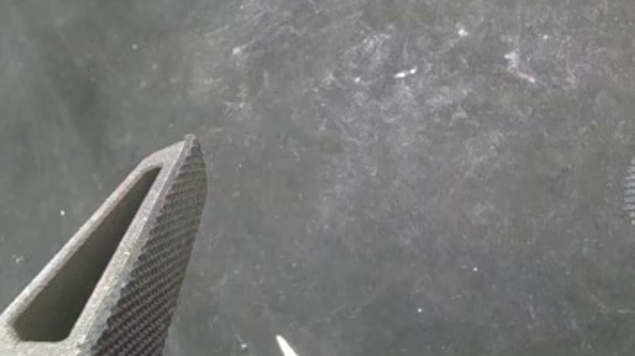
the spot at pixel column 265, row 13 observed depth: 14.1 inches
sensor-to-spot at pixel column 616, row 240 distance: 8.8 inches
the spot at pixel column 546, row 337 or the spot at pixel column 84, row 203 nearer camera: The spot at pixel column 546, row 337
